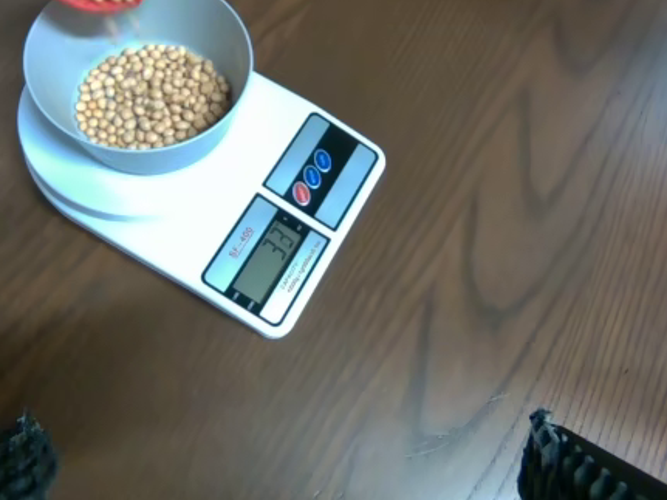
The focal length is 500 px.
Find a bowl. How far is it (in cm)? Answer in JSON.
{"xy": [192, 20], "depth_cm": 30.8}
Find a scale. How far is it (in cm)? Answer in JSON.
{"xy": [234, 222], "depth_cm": 31.1}
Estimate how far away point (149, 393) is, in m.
0.29
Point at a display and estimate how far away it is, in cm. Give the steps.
Position in the image: (273, 256)
Edge pixels: (246, 295), (289, 228)
Apparent size = √((289 - 246)² + (295 - 228)²) = 80 px
Physical size ≈ 5.0 cm
Distance = focal length × physical size / apparent size = 500 × 5.0 / 80 = 31.2 cm
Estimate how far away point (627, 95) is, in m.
0.41
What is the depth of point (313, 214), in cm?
32.4
